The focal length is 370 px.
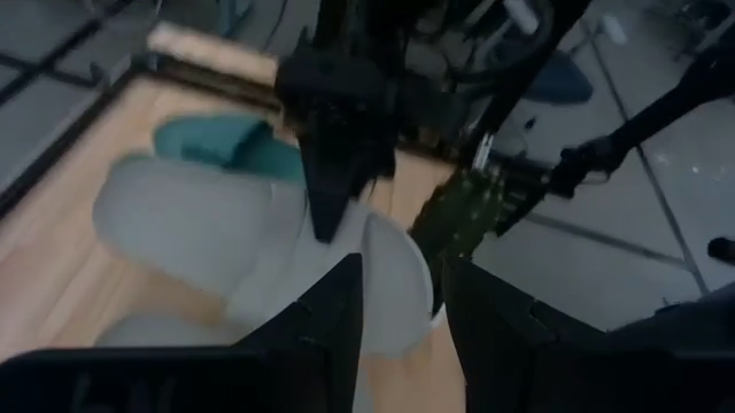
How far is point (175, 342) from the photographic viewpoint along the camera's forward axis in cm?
35.4

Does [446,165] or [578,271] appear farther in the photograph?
[578,271]

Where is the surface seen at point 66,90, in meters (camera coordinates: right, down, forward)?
(-1.481, -0.585, 1.791)

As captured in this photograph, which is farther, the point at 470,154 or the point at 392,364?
the point at 470,154

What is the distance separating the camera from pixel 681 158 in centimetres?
290.8

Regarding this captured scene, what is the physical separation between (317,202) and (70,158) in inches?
23.47

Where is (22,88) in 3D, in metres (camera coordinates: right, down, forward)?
(-1.630, -0.569, 1.728)

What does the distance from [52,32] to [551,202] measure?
2.953 m

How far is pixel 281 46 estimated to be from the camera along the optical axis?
8.093ft

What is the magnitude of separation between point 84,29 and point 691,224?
3928mm

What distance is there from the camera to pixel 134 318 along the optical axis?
1.214ft

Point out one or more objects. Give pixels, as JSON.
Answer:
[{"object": "grey slides", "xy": [184, 218]}]

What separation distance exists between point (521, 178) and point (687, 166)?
292.0 centimetres

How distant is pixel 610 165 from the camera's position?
2.595 feet

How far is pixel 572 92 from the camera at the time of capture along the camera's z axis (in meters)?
2.119

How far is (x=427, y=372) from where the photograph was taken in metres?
0.572

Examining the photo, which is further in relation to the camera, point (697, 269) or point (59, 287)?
point (697, 269)

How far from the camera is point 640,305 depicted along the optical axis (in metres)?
1.903
